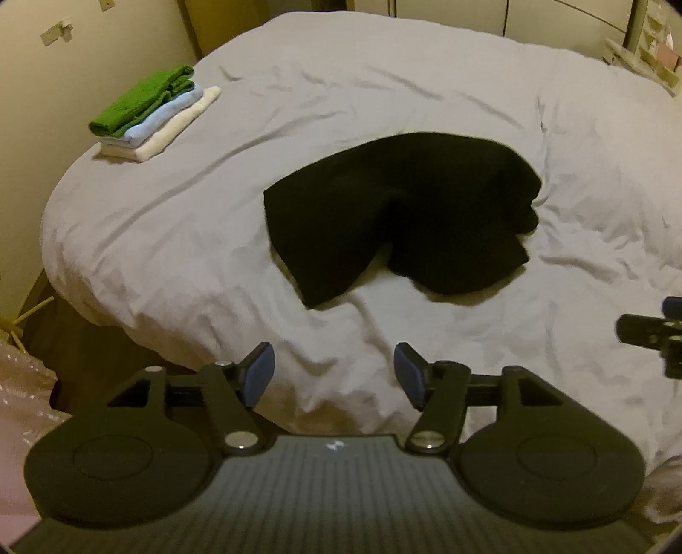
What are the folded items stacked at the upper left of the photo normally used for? drying things
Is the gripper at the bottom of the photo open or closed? The gripper is open.
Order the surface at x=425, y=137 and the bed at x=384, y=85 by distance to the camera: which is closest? surface at x=425, y=137
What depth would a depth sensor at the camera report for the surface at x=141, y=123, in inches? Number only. 22.7
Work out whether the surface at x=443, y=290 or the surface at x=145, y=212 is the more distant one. surface at x=145, y=212
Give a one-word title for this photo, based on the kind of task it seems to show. Laundry
